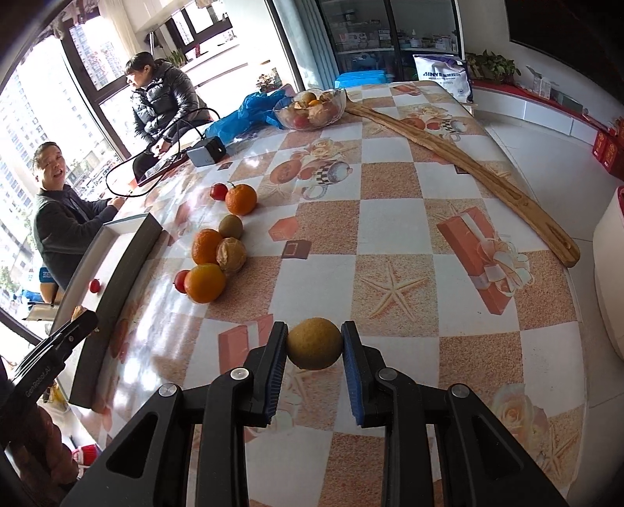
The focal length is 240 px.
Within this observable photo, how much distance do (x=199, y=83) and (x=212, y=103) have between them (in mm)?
220

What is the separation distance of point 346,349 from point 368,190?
17.8 centimetres

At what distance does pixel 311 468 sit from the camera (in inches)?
4.31

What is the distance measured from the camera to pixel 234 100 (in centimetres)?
135.6

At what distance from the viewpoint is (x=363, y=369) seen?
0.253 feet

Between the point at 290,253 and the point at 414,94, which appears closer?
the point at 290,253

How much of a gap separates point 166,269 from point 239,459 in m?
0.261

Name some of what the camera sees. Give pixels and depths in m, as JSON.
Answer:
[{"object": "long wooden stick", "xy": [468, 164], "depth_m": 0.201}, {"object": "round yellow-brown fruit", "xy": [315, 343], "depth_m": 0.098}, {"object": "wrinkled fruit", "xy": [231, 254], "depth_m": 0.198}, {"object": "blue plastic bag", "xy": [245, 111], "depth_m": 0.378}, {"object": "kiwi", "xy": [230, 226], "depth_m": 0.223}]

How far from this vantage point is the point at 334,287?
179mm

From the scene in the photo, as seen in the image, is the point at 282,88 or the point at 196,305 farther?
the point at 282,88

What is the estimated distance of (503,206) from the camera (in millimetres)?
172

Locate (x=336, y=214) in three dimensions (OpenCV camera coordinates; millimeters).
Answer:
(21, -48, 220)

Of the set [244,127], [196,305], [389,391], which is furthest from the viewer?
[244,127]

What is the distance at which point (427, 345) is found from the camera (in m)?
0.136

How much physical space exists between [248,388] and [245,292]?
0.136 meters

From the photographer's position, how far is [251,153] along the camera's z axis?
35.0 cm

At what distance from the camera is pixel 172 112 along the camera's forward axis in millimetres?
1029

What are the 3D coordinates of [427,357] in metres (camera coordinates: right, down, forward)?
(0.071, 0.057, 0.132)
